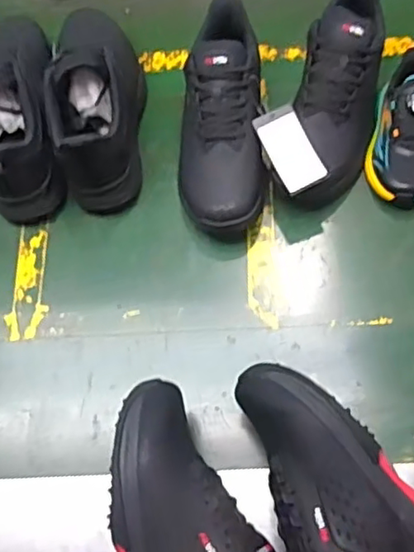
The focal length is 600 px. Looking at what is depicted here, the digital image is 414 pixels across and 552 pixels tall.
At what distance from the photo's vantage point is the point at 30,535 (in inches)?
24.78

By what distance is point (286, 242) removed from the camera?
78.7 centimetres

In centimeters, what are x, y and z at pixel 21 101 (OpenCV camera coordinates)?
(-22.4, -21.2, 77.7)

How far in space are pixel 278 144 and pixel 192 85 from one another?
0.432 feet

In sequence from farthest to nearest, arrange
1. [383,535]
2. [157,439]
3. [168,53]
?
1. [168,53]
2. [157,439]
3. [383,535]

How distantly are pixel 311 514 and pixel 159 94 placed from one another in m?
0.66

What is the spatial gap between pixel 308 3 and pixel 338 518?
827mm

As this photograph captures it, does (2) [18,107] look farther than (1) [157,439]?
Yes

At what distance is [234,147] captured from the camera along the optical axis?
76.0 cm

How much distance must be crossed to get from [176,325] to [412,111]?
1.297ft

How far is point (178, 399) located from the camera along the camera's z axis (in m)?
0.62

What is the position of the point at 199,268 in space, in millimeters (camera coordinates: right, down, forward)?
(-7, -7, 781)

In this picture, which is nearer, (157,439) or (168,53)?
(157,439)

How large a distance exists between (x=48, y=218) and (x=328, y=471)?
51.2 centimetres

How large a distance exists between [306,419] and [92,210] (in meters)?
0.43

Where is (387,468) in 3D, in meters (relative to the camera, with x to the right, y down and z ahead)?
(0.165, 0.176, 0.525)

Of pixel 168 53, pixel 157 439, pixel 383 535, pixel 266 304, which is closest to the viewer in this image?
pixel 383 535

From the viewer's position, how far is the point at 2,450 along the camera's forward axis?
0.70 meters

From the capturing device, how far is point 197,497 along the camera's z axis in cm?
54.5

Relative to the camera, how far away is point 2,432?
71.2 centimetres

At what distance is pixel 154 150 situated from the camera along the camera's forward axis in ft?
2.90

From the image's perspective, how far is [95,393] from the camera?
2.376 ft
